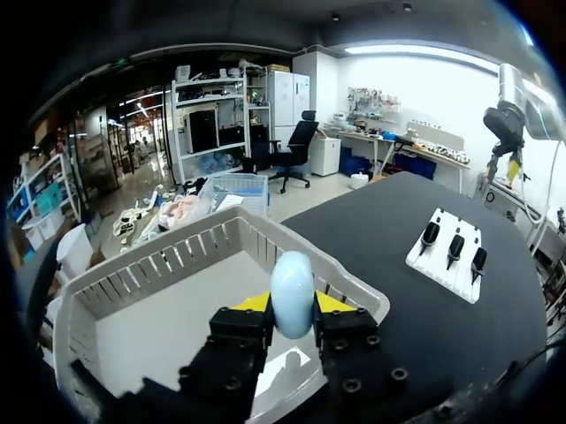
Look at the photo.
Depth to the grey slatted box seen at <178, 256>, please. I'd estimate 0.224 metres.
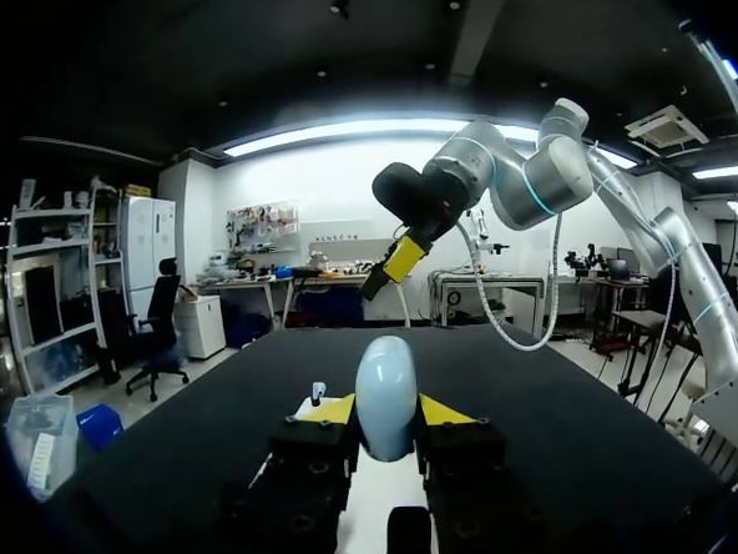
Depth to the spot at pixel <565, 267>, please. I'd estimate 2.661 metres.
